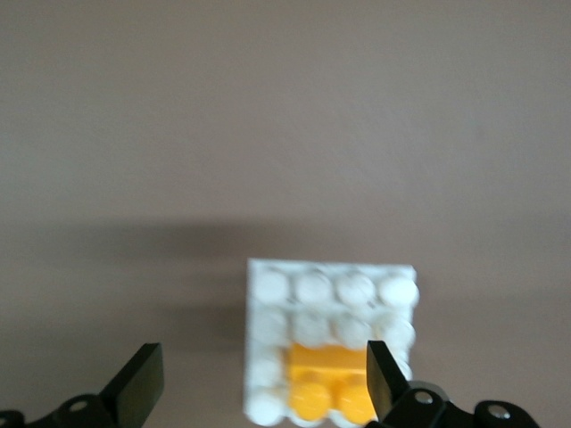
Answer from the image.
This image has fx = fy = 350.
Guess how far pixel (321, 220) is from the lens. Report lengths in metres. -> 0.276
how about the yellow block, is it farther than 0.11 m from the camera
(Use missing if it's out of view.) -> Yes.
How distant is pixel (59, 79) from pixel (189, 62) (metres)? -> 0.101
